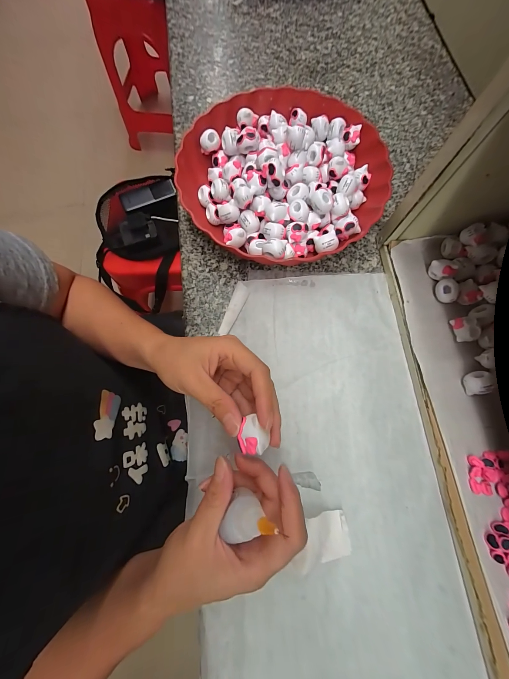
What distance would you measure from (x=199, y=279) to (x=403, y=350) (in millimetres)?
249

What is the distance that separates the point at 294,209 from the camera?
0.908 feet

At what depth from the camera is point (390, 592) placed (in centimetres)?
22.3

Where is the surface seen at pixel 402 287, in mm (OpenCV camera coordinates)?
(164, -58, 277)

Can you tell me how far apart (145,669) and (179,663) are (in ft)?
0.555

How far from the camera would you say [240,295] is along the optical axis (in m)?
0.290

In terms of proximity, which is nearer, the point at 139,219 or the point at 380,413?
the point at 380,413

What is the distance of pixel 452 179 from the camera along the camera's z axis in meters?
0.210

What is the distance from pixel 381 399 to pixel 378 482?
0.264 feet

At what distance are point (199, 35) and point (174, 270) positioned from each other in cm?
40.2

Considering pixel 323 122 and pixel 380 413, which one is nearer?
pixel 380 413

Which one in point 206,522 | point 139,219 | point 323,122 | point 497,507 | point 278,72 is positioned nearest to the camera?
point 206,522

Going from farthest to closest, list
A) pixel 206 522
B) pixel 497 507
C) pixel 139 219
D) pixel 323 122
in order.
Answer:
pixel 139 219, pixel 323 122, pixel 497 507, pixel 206 522

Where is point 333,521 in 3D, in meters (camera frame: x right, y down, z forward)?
(0.073, 0.167, 0.229)

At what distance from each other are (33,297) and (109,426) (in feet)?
0.458

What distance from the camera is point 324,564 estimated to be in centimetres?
22.3

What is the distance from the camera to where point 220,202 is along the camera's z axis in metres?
0.294

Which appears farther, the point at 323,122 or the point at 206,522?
the point at 323,122

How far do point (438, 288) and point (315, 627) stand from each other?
13.46 inches

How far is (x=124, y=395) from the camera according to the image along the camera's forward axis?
0.246 meters

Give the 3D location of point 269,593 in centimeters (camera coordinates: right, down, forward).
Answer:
(1.4, 22.3, 21.9)

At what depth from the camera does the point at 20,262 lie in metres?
0.223

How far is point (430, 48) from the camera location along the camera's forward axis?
40.7 cm
